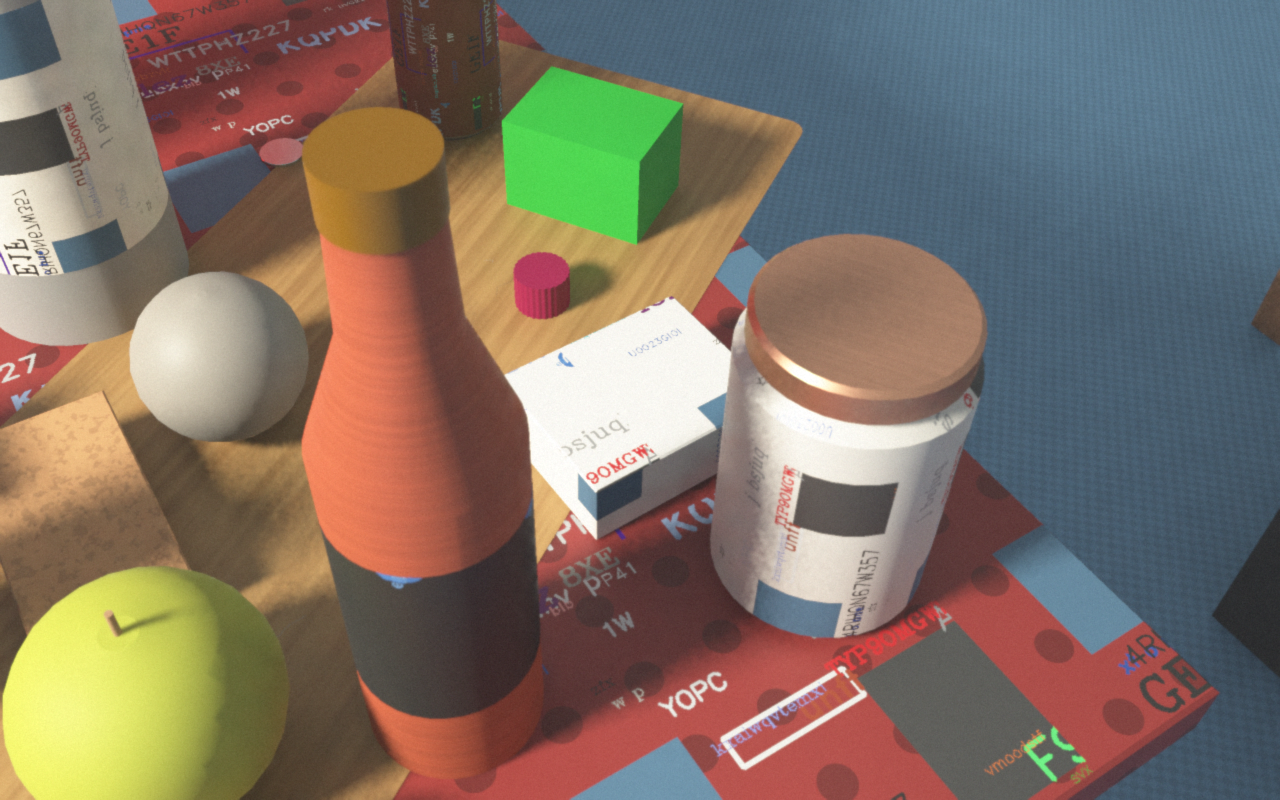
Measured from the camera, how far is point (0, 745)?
42.9 cm

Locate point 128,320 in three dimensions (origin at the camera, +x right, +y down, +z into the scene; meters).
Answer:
(-0.221, -0.034, 0.558)

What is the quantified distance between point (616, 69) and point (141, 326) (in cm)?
163.1

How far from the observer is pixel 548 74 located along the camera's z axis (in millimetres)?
619

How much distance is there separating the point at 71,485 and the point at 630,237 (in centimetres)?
26.7

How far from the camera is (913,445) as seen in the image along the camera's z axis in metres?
0.385

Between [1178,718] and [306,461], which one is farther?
[1178,718]

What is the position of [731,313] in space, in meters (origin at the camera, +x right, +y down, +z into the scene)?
(0.041, -0.039, 0.581)

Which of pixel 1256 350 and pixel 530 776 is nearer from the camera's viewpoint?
pixel 530 776

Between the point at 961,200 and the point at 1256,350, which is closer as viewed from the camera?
the point at 1256,350

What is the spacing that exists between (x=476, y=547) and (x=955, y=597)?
0.708 ft

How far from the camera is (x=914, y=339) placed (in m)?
0.387

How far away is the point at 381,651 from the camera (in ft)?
1.224

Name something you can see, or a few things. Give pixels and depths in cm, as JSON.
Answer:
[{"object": "block", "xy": [592, 154], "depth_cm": 58.3}, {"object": "ball", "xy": [218, 357], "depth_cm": 47.4}]

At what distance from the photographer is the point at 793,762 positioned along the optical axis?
0.433 meters

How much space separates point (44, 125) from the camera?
0.480 m

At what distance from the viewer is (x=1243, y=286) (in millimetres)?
1724

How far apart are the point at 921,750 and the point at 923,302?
0.154 m
